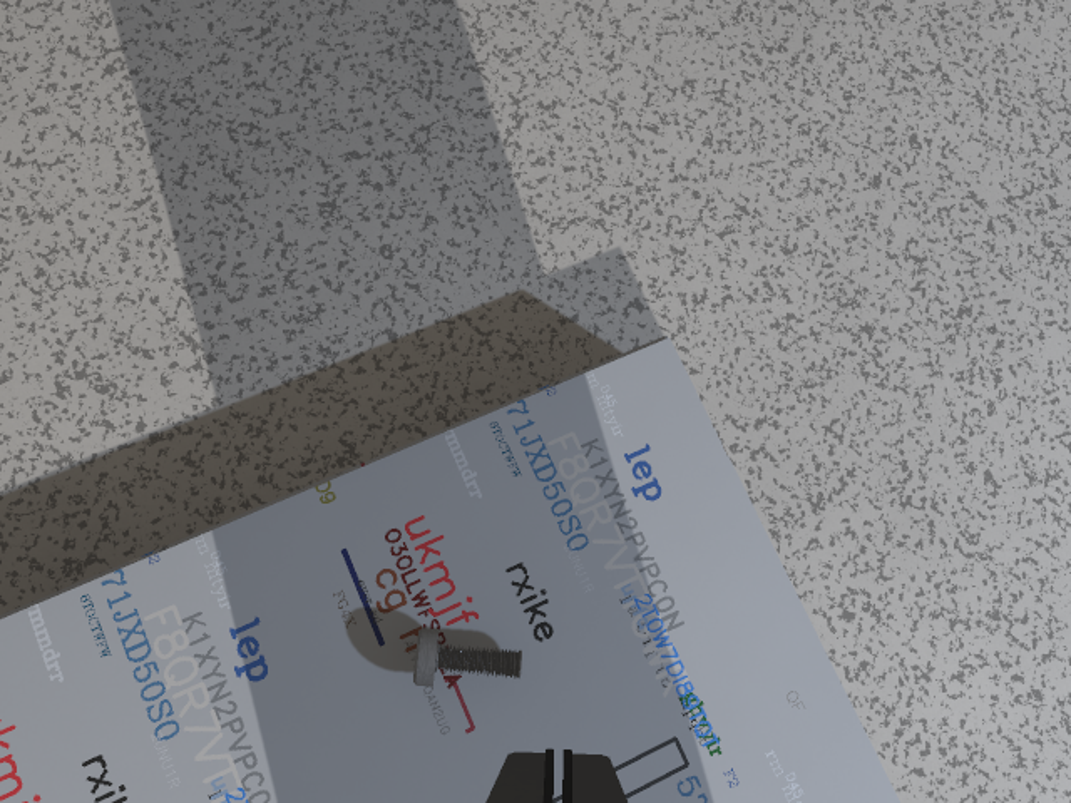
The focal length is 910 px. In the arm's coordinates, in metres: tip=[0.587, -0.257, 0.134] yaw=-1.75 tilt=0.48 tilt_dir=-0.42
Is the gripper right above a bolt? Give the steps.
Bolt: pixel (461, 659)
Spot straight below the gripper: (502, 694)
Error right in the picture ≈ -0.009 m
Error up in the picture ≈ 0.007 m
Picture right, in the arm's axes = (cos(yaw), sin(yaw)) = (cos(-1.75), sin(-1.75)) = (-0.178, -0.984)
Picture up, in the arm's axes = (-sin(yaw), cos(yaw)) = (0.984, -0.178)
Move = error right × picture right + error up × picture up = -0.009 × (-0.178, -0.984) + 0.007 × (0.984, -0.178) = (0.008, 0.008) m
Target = tip + move = (0.587, -0.257) + (0.008, 0.008) = (0.595, -0.249) m
Distance to move = √(0.008² + 0.008²) = 0.011 m
Lined up (within 0.02 m)? 0.011 < 0.02, so yes
